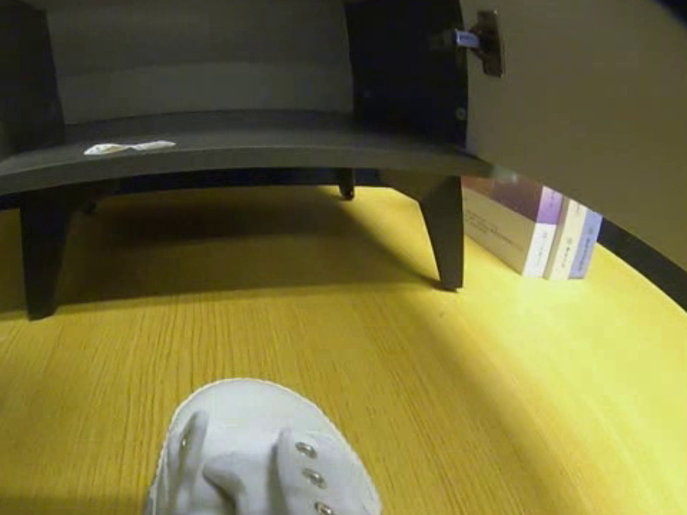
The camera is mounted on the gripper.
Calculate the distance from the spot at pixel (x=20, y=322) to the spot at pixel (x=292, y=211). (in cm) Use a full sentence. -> The distance separating the spot at pixel (x=20, y=322) and the spot at pixel (x=292, y=211) is roughly 30.7 centimetres.
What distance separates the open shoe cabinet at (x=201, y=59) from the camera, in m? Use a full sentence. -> The open shoe cabinet at (x=201, y=59) appears at a camera distance of 0.487 metres.
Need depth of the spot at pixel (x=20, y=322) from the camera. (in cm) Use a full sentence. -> Relative to the camera, the spot at pixel (x=20, y=322) sits at a depth of 27.4 centimetres.
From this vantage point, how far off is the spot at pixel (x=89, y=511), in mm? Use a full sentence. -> In camera coordinates, the spot at pixel (x=89, y=511) has a depth of 144 millimetres.
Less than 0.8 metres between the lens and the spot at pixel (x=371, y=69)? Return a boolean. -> True
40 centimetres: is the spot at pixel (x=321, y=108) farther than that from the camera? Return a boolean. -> True
